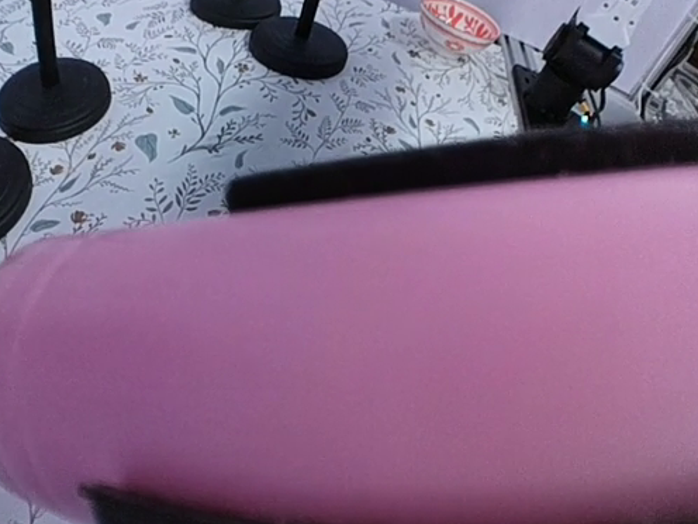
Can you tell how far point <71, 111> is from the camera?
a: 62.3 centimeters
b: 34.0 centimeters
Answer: b
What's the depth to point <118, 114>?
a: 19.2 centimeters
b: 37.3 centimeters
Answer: b
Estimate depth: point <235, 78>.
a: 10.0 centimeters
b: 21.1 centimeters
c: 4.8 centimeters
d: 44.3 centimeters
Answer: d
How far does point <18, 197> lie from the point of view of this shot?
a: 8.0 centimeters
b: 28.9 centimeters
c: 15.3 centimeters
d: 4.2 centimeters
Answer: b
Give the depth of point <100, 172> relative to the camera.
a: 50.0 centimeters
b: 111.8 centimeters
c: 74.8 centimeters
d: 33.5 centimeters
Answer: d
